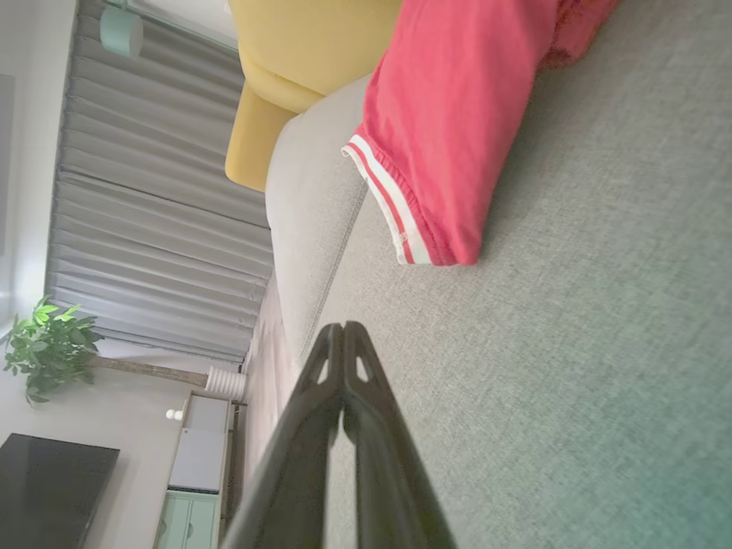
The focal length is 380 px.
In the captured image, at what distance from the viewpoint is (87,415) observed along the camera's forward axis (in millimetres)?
2729

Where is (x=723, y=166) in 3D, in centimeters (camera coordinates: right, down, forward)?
(10.2, -3.1, 11.3)

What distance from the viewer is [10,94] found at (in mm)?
2717

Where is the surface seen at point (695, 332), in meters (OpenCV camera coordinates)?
(0.092, 0.016, 0.107)

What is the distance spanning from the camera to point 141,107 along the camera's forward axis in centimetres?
316.7

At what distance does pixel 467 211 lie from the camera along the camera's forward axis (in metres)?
0.179

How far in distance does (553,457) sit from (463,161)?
0.125m

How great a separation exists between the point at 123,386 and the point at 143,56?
111.78 inches

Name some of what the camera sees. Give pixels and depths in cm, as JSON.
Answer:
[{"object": "garment", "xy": [454, 114], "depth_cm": 17.5}]

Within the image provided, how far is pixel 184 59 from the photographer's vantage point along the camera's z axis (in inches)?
123.80

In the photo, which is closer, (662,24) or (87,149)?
(662,24)

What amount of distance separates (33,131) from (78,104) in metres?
0.429

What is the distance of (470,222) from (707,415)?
0.110 meters

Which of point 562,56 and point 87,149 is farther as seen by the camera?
point 87,149

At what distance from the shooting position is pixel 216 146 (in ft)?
11.165

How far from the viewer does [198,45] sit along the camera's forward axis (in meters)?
3.142

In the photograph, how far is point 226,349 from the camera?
13.235 ft

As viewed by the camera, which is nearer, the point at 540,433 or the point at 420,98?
the point at 540,433
